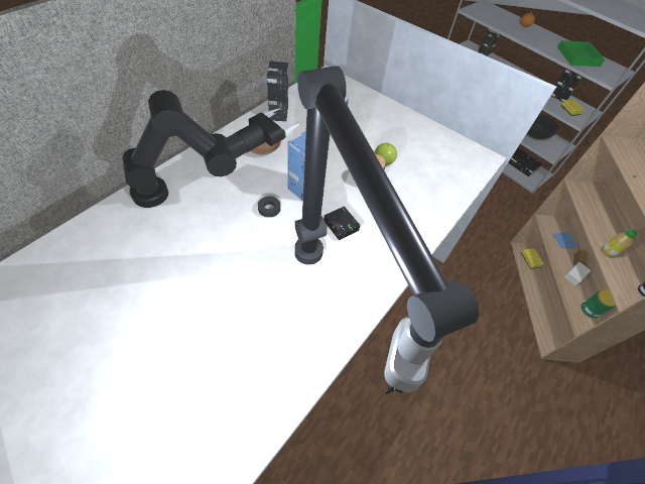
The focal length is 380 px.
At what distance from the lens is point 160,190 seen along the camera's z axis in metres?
1.077

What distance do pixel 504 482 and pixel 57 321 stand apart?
1.213 metres

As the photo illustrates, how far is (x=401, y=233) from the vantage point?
490 millimetres

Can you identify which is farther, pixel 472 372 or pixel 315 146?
pixel 472 372

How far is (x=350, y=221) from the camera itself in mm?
1072

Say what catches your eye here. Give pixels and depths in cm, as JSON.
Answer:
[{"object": "box", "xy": [278, 90], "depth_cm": 125.0}]

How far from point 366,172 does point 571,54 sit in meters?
1.820

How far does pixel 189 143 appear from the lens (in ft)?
3.085

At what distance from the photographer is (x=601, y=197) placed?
156.2 cm

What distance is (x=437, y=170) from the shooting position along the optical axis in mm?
1262

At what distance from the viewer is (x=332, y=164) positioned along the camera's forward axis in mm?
1241

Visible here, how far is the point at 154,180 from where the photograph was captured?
3.345 ft

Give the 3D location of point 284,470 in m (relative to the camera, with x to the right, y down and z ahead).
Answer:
(-0.134, 0.807, 1.326)

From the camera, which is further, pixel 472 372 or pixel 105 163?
pixel 472 372

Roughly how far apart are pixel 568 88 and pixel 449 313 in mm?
2048

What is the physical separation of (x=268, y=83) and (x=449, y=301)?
103.7 centimetres

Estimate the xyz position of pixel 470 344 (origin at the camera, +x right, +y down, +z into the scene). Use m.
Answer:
(0.649, 0.450, 1.650)

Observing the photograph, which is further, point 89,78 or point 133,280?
point 89,78
